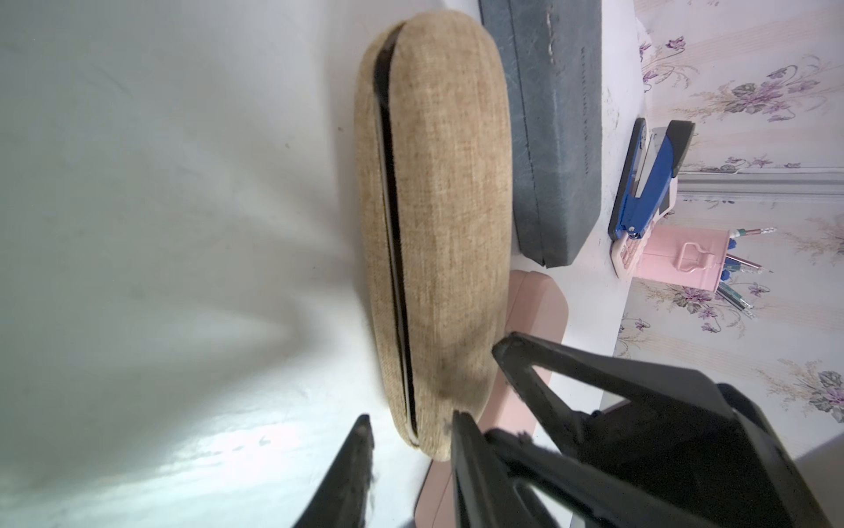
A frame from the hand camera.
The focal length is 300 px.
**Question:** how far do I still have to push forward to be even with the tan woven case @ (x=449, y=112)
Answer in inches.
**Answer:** 0.9 inches.

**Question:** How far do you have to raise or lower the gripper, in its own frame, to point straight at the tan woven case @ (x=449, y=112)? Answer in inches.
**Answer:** Up: 3.4 inches.

